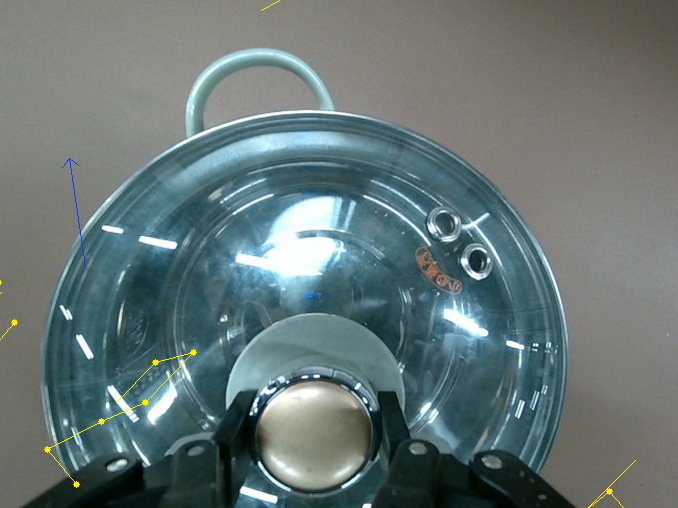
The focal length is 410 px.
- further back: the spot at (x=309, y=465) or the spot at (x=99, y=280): spot at (x=99, y=280)
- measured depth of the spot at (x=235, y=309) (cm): 19.8
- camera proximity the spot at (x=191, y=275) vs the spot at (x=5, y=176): spot at (x=191, y=275)
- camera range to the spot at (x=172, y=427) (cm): 19.5
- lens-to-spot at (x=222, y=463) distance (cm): 11.8
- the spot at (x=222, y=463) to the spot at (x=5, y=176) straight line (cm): 31.2
